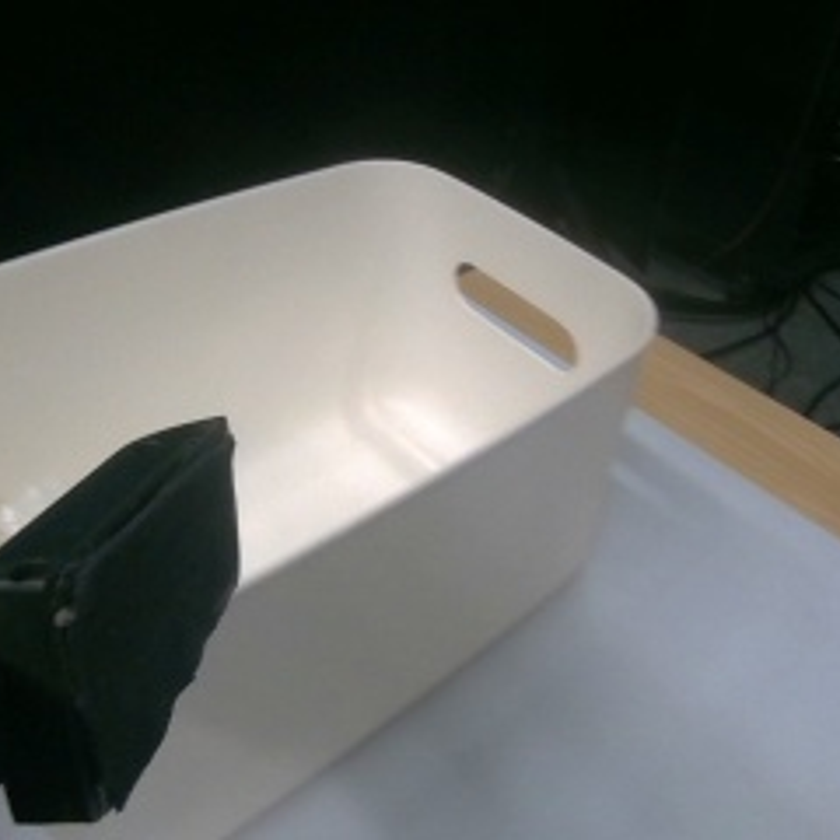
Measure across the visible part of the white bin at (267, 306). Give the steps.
Actual span ≈ 22.6 cm
Edges: (169, 216), (336, 754)
Apparent span = √((336 − 169)² + (754 − 216)²) = 563 px
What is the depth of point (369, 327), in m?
0.414
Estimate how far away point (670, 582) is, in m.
0.369
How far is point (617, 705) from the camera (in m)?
0.321
